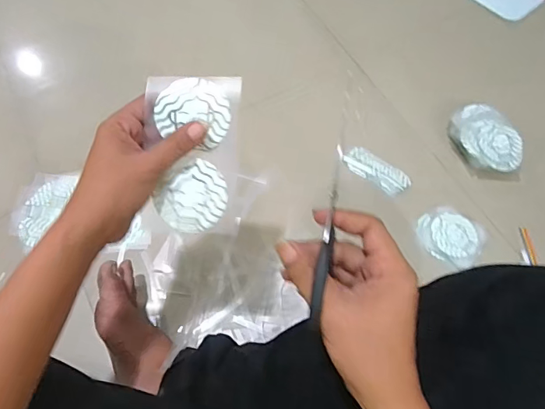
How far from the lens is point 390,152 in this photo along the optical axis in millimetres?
783

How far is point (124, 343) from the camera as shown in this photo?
519mm

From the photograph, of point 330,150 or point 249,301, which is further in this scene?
point 330,150

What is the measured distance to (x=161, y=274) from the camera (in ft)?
2.105

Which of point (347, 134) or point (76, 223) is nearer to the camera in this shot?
point (76, 223)

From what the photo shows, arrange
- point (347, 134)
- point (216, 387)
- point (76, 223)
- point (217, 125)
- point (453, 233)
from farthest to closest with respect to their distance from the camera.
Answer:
1. point (347, 134)
2. point (453, 233)
3. point (216, 387)
4. point (217, 125)
5. point (76, 223)

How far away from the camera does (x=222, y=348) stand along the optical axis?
53.6 centimetres

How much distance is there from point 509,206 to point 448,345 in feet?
1.379

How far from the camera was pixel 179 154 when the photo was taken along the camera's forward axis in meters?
0.375

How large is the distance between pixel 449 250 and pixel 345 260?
37.4 cm

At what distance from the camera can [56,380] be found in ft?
1.431

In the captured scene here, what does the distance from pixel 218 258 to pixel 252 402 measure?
0.212 metres

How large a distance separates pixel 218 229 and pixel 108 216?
12.60 inches

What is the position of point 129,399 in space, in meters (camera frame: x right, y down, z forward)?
(-0.153, 0.204, 0.466)

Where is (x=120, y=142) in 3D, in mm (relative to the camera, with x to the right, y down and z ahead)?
(-132, -54, 363)

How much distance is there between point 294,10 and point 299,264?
2.327ft

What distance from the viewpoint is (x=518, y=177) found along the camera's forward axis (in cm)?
76.6

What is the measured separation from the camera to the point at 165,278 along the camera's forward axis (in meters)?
0.639

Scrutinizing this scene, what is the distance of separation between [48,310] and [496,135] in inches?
27.62

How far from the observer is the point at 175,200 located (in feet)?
1.295

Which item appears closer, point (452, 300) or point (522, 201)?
point (452, 300)

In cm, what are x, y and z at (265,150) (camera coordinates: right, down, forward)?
(-1.5, -9.9, 77.5)

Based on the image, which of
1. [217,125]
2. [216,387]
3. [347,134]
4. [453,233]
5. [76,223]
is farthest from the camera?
[347,134]
